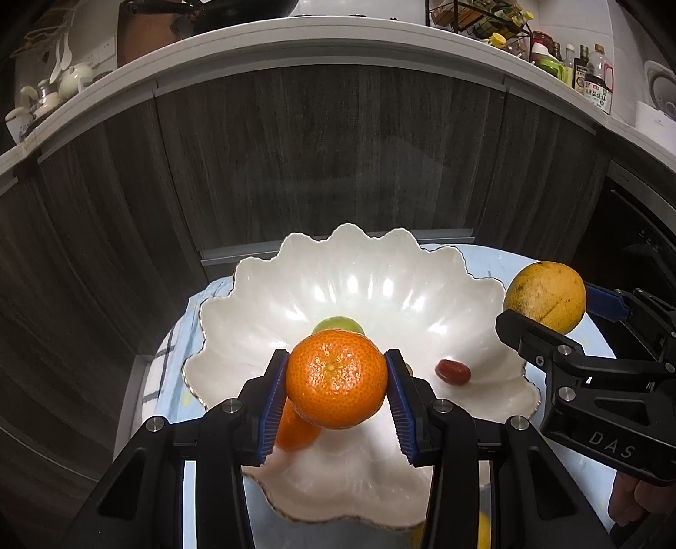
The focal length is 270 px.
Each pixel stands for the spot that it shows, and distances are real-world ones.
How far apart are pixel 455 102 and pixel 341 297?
0.374 metres

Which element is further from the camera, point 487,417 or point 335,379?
point 487,417

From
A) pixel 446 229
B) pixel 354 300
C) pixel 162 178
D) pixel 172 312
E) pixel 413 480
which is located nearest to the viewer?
pixel 413 480

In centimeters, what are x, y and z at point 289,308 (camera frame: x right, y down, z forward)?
(-5.0, 3.5, 27.1)

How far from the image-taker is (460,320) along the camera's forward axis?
25.3 centimetres

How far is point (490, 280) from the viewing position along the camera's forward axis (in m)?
0.235

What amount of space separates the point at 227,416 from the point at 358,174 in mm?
424

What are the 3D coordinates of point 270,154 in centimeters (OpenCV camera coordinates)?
(-10.6, -19.0, 38.2)

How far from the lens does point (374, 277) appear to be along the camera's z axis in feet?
0.975

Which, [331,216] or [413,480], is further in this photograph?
[331,216]

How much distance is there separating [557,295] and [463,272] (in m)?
0.150

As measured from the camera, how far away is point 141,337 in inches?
24.20

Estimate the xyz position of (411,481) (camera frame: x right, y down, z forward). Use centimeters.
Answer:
(5.4, 14.7, 14.3)

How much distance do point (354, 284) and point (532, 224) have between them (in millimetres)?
545

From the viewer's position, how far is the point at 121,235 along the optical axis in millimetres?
409

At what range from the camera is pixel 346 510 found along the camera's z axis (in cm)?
10.9

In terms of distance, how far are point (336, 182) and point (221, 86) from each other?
25.0 cm

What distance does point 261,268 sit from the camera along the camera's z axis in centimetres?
26.1

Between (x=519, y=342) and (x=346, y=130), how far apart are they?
14.90 inches

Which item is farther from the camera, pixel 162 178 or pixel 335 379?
pixel 162 178

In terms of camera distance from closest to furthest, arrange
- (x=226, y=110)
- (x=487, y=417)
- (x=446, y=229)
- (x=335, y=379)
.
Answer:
(x=335, y=379) → (x=487, y=417) → (x=226, y=110) → (x=446, y=229)

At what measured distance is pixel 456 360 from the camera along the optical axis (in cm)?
23.3

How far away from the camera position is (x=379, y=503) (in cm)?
11.8
